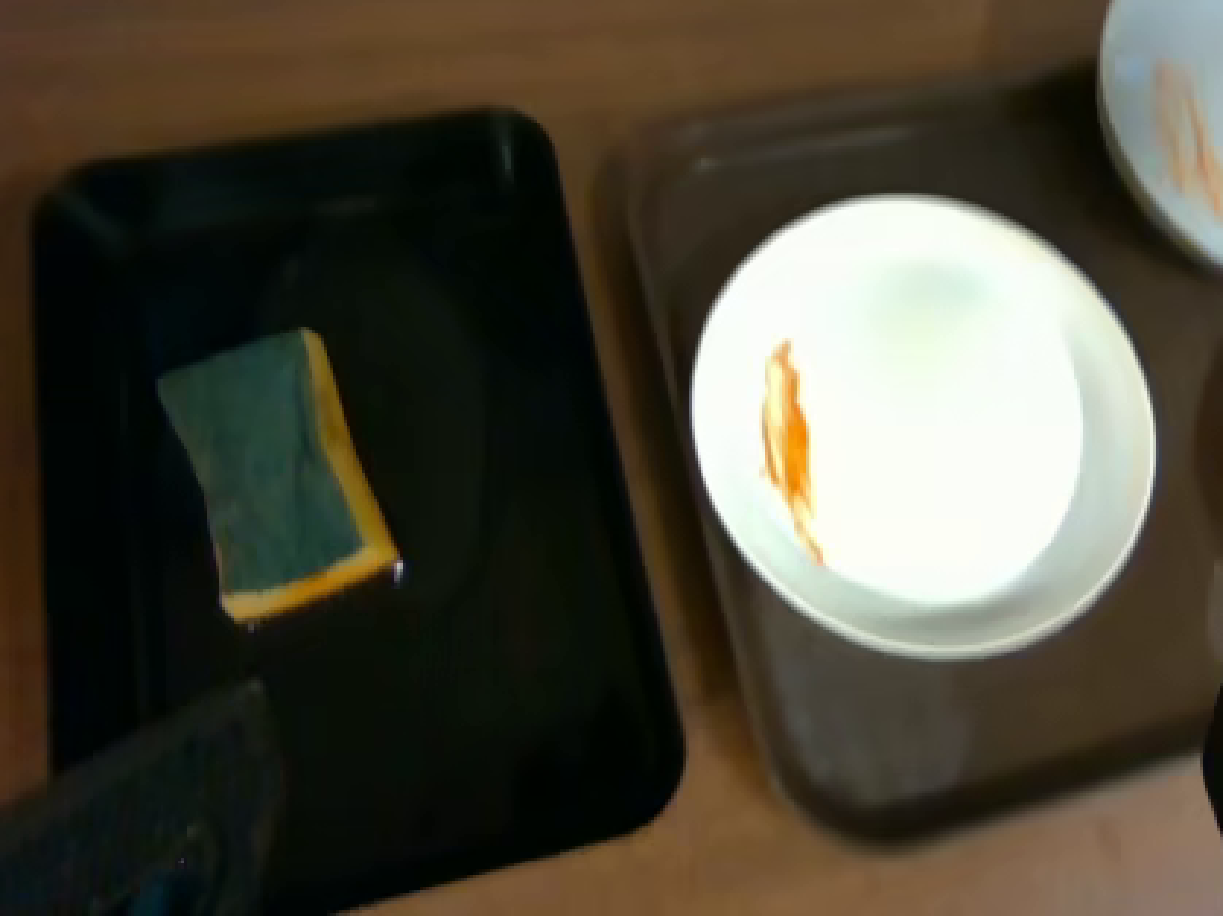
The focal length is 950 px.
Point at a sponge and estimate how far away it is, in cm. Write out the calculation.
Position in the image: (252, 404)
Edges: (228, 351), (316, 598)
Size in pixels = √((316 - 228)² + (598 - 351)²) = 262 px
Physical size ≈ 9.4 cm
Distance from the camera = focal length × physical size / size in pixels = 950 × 9.4 / 262 = 34.1 cm
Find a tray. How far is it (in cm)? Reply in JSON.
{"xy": [471, 695], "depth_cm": 34.0}
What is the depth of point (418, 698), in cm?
33.7
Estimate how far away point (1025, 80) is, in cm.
44.8
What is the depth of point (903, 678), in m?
0.361
